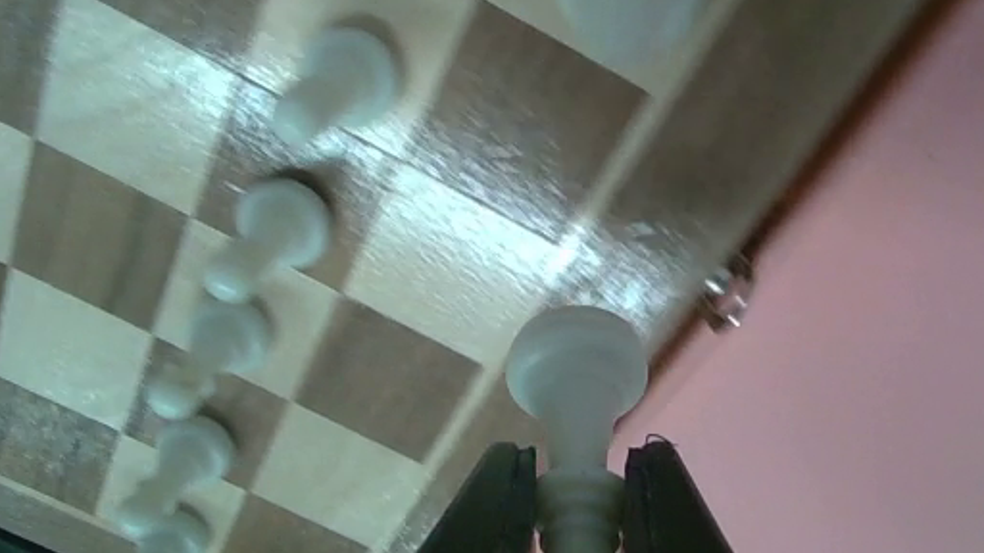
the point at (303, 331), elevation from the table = 2.3 centimeters
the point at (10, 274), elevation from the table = 2.5 centimeters
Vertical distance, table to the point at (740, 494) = 0.0 centimeters
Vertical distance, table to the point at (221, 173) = 2.3 centimeters
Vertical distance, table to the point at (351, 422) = 2.3 centimeters
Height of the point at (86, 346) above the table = 2.5 centimeters
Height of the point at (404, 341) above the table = 2.3 centimeters
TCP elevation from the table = 6.4 centimeters
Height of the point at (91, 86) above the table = 2.4 centimeters
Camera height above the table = 13.4 centimeters
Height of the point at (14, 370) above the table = 2.5 centimeters
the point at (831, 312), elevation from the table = 0.0 centimeters
